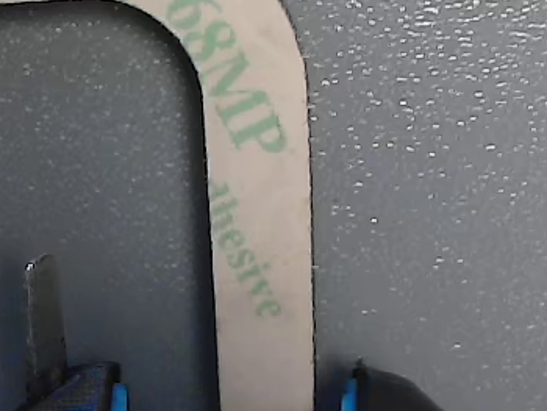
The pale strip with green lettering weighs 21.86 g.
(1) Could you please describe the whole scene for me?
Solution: A pale beige strip with green printing runs down the middle of the view and curves off to the left at the top. It lies on a grey surface that looks bumpy and shiny, especially on the right. At the bottom edge are dark gripper parts with blue bits, and a thin metal-looking piece sticks up on the left.
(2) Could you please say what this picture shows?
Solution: It shows a curved, pale strip printed with green letters on a grey, textured surface, with the parts of a gripper at the bottom edge.
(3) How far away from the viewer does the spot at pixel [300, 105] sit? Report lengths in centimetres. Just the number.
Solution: 11.4
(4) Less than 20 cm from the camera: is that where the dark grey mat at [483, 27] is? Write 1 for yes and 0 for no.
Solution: 1
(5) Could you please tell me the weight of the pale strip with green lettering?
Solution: 21.86 g
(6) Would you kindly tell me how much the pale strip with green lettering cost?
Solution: Sorry, the photo can't tell me that.
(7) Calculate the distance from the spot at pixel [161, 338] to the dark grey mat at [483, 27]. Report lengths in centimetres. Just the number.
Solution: 5.2
